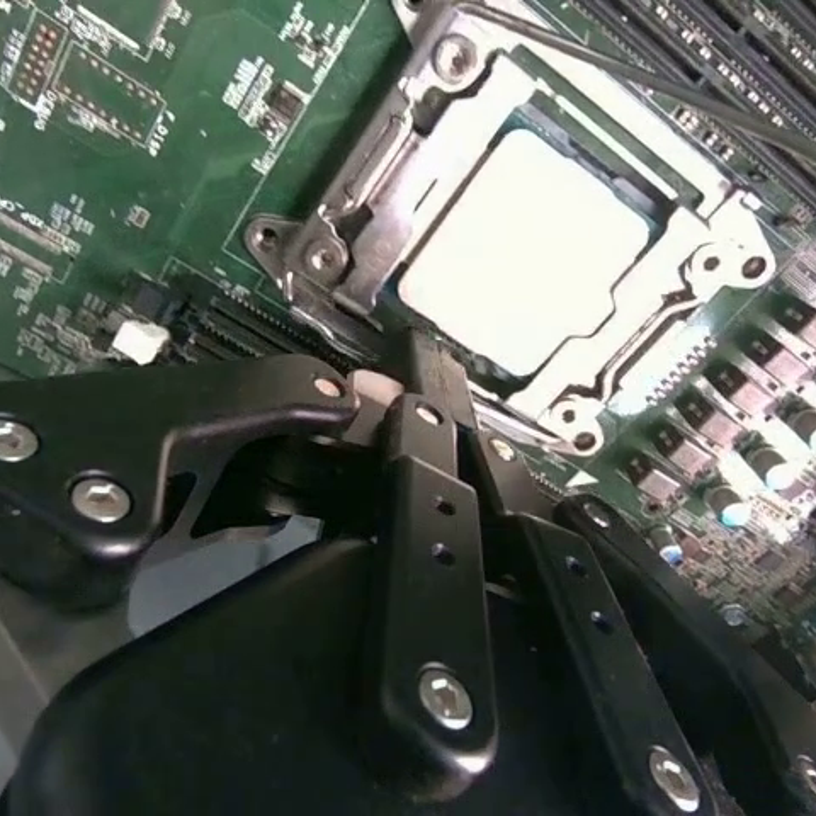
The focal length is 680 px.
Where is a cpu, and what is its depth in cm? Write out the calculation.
Pixel: (538, 247)
Edges: (467, 346), (592, 175)
Span in pixels = sqrt((592 - 467)^2 + (346 - 175)^2) = 212 px
Physical span: about 4.4 cm
Distance = focal length * physical span / span in pixels = 680 * 4.4 / 212 = 14.1 cm
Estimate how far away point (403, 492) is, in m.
0.091
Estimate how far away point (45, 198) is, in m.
0.145
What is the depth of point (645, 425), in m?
0.174
